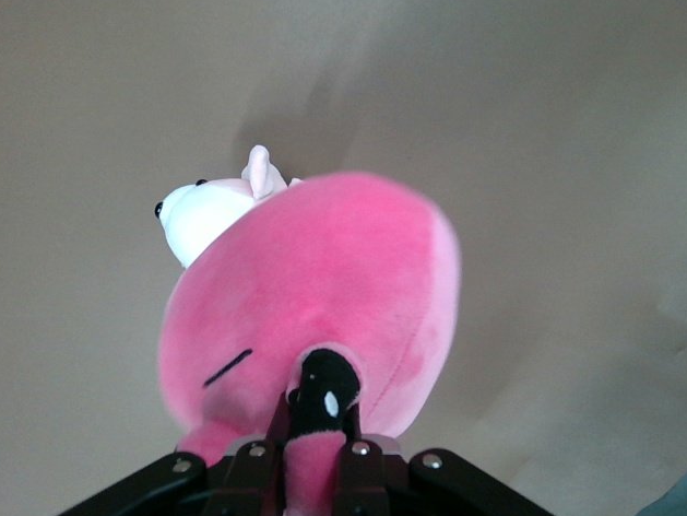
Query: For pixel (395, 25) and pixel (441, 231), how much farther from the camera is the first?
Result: ~235 mm
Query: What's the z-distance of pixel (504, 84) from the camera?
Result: ~462 mm
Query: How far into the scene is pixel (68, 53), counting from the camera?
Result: ~448 mm
